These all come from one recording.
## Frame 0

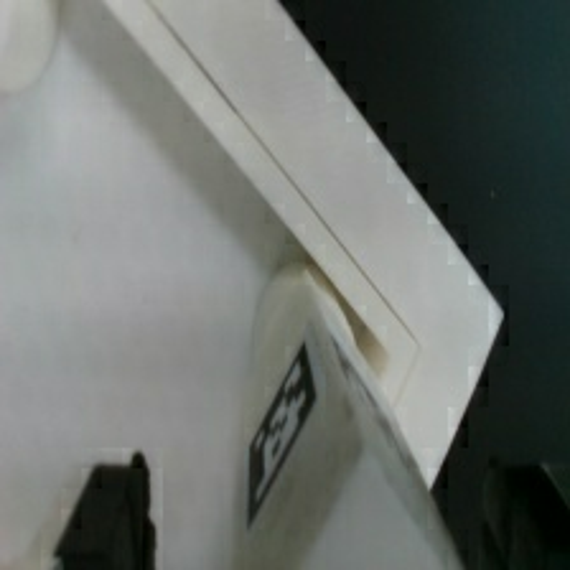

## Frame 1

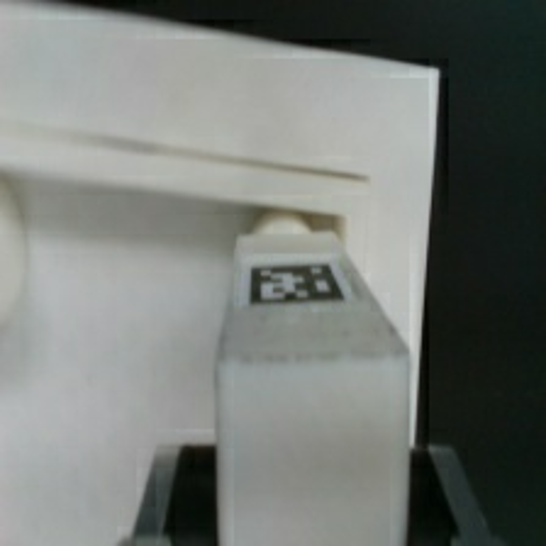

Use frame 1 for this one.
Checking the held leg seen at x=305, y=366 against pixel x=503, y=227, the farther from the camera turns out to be pixel x=503, y=227.
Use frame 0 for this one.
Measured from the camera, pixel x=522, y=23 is 147 millimetres away.
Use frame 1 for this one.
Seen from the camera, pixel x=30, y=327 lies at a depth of 149 millimetres.
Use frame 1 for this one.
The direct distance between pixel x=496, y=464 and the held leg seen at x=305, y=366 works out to 144 millimetres.
